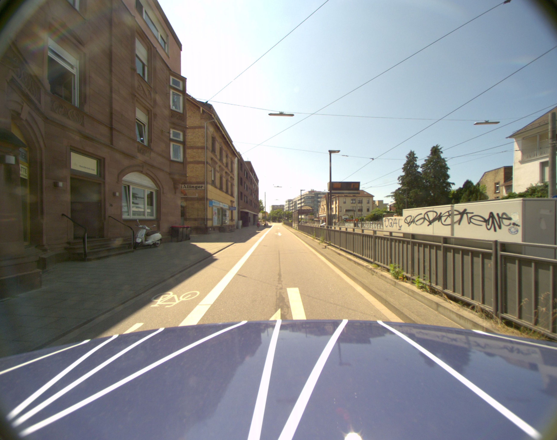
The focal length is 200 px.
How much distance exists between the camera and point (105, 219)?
8.13 meters

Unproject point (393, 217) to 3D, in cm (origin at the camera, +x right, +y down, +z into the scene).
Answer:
(3553, -133, 6113)

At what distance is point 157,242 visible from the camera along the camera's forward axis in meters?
10.2

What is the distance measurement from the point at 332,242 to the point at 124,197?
409 inches

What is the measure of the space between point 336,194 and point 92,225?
1099 cm

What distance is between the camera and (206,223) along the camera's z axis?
20.1 metres

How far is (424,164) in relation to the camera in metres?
41.9

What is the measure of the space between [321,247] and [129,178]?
33.6ft

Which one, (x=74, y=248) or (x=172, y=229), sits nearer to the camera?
(x=74, y=248)

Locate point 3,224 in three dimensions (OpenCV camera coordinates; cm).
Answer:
(-523, 5, 371)

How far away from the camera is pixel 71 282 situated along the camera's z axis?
496 cm

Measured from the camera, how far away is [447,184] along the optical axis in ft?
124

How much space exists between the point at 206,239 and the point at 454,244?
54.3 ft

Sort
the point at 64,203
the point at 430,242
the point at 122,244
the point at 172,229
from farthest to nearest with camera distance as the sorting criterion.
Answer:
the point at 172,229 → the point at 122,244 → the point at 64,203 → the point at 430,242

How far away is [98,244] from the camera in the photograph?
7719 millimetres

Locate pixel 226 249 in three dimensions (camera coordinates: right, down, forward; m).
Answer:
(-3.11, 1.58, 11.45)

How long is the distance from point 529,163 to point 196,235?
1320 inches

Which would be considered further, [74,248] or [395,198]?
[395,198]

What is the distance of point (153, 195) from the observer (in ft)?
38.5

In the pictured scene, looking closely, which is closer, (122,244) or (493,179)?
(122,244)

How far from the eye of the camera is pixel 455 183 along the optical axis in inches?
1505

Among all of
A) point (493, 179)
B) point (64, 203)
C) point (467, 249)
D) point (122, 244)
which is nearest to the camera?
point (467, 249)

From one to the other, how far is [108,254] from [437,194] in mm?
49730
